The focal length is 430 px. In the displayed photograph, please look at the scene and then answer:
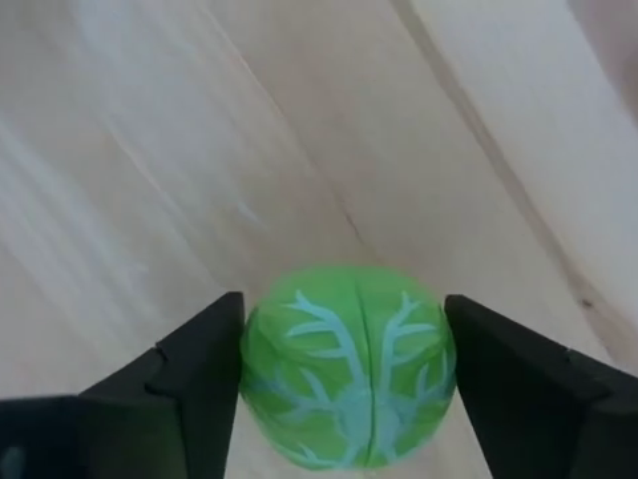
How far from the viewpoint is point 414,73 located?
0.451 feet

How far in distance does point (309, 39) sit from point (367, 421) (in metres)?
0.111

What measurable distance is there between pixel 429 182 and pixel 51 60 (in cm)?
12.4

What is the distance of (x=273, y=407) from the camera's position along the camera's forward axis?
88 mm

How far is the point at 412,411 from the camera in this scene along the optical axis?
9.0cm

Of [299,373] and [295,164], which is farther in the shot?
[295,164]

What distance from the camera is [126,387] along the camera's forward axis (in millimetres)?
62

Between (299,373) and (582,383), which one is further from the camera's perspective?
(299,373)

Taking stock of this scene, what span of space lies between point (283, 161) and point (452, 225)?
0.193 ft

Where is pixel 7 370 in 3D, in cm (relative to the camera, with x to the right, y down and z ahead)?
(-10.1, 4.2, 13.7)

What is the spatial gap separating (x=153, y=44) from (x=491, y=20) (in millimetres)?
107

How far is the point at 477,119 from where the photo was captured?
0.140 metres

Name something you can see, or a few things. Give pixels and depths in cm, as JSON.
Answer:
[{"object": "light-green round fruit", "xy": [344, 366], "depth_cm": 8.6}]

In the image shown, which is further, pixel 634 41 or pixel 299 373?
pixel 634 41

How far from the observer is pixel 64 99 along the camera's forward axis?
0.431ft

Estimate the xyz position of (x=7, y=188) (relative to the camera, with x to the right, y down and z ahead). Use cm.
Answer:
(-9.7, -1.6, 13.2)

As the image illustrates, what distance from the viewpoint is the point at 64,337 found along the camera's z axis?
0.137 meters

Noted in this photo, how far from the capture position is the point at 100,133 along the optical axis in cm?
13.3
